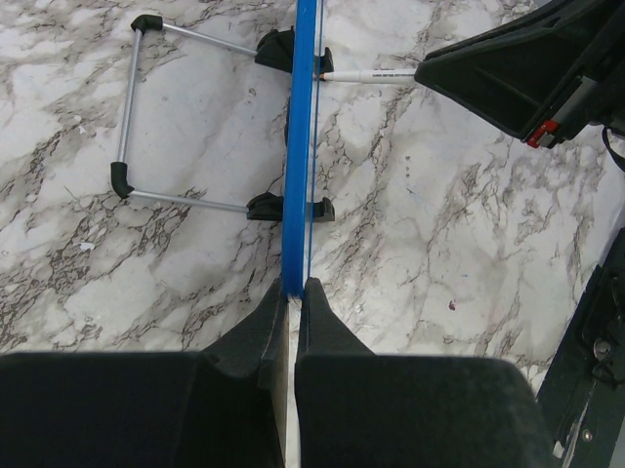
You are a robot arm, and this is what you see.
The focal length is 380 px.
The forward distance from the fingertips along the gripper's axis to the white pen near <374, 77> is 184 mm.
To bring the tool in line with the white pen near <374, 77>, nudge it right.
